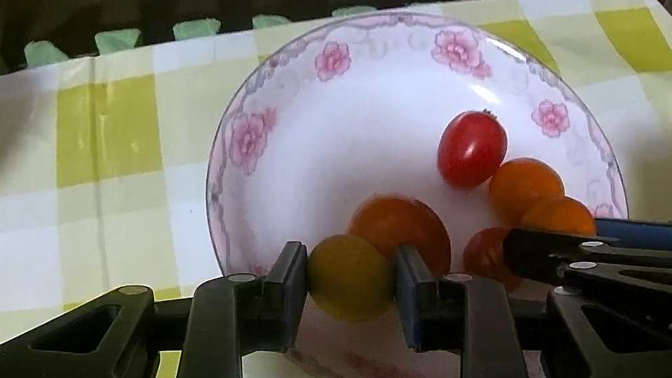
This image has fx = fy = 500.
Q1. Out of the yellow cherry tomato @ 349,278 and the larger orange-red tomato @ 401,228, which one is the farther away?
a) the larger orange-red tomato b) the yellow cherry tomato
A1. a

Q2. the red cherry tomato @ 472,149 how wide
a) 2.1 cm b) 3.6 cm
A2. b

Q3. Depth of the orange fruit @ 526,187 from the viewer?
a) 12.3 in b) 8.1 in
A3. b

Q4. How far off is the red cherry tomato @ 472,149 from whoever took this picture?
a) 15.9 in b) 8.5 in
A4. b

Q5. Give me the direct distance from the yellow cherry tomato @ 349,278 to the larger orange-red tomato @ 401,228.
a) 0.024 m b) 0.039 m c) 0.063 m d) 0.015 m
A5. b

